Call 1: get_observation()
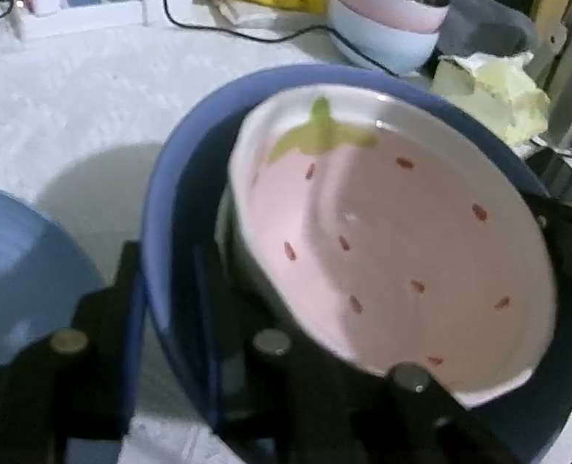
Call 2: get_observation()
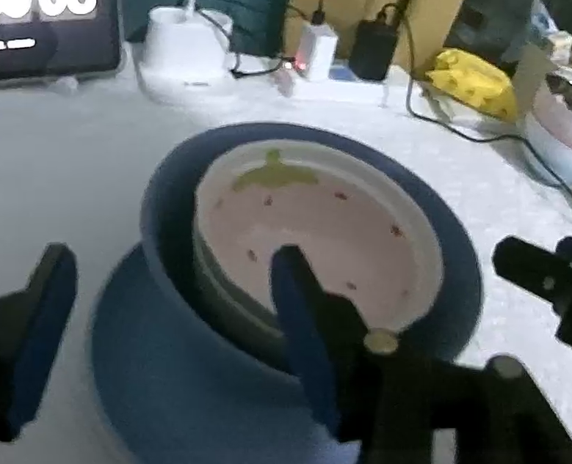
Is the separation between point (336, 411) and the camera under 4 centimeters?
No
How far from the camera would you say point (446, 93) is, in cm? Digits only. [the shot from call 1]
39.1
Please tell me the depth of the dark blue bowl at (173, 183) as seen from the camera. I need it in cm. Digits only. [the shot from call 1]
12.3
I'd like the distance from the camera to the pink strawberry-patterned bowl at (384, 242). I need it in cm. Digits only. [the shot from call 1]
18.2
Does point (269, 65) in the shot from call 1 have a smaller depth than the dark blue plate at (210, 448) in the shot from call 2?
No
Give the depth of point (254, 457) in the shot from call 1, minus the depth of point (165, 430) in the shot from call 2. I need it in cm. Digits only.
-10.3
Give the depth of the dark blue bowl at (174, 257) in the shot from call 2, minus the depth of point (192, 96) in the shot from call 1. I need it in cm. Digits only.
-16.5
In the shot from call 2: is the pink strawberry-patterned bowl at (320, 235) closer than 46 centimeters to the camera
Yes
